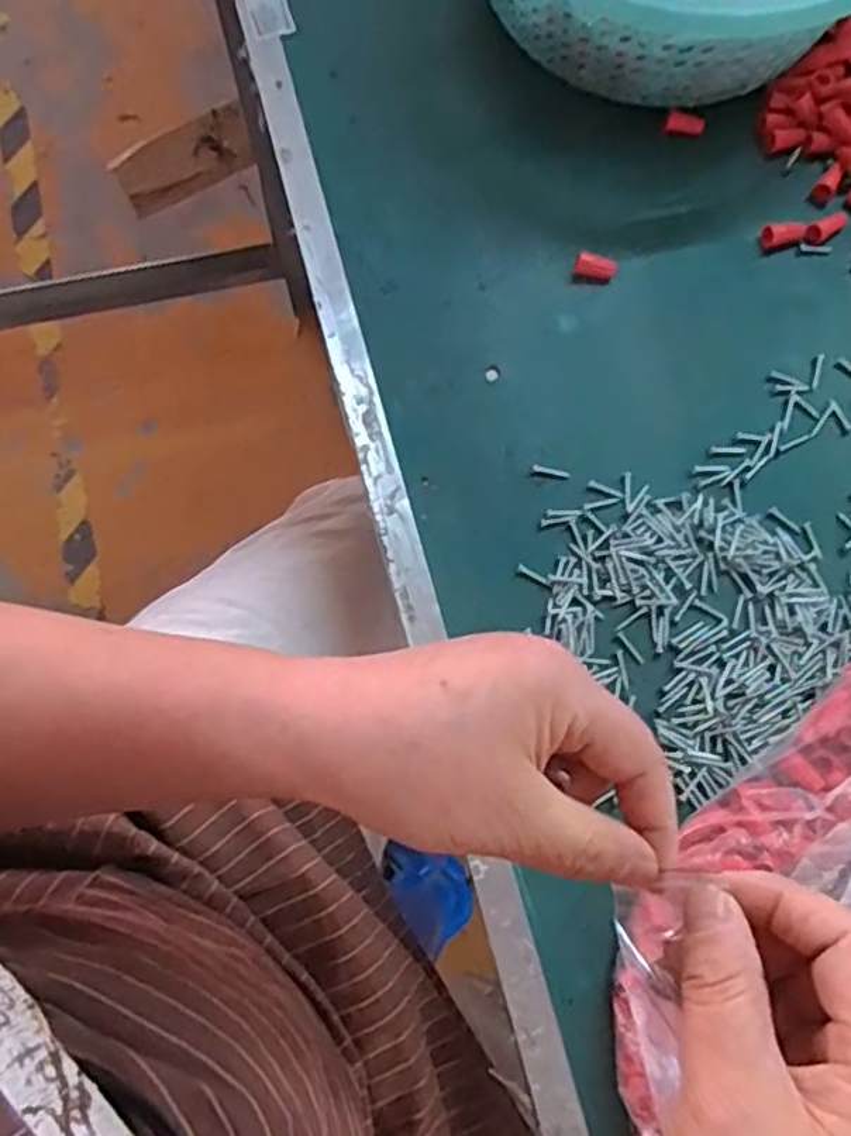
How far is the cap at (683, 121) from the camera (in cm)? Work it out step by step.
Endpoints: (662, 121), (705, 127)
True size ≈ 2.5 cm
Size in pixels = √((705 - 662)² + (127 - 121)²) = 43 px
Focal length ≈ 830 px
Depth = focal length × true size / size in pixels = 830 × 2.5 / 43 = 48.3 cm
